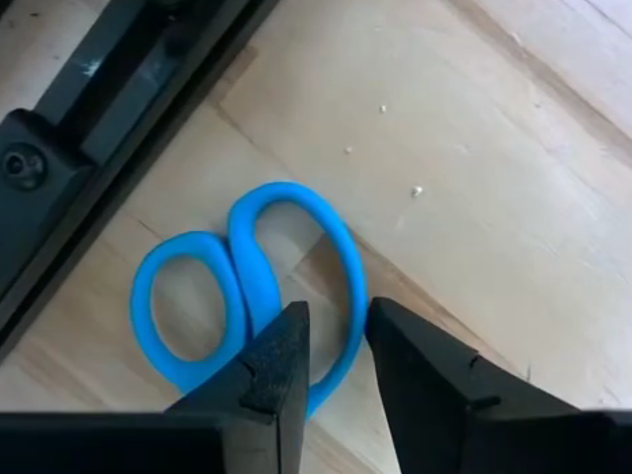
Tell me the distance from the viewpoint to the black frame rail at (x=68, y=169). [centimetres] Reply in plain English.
The z-distance from the camera to the black frame rail at (x=68, y=169) is 8.3 centimeters.

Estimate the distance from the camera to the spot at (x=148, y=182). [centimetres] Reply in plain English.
The camera sees the spot at (x=148, y=182) at a depth of 10.6 centimeters.

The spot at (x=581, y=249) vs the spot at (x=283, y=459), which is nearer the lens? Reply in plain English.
Between the spot at (x=283, y=459) and the spot at (x=581, y=249), the nearer to the camera turns out to be the spot at (x=283, y=459).

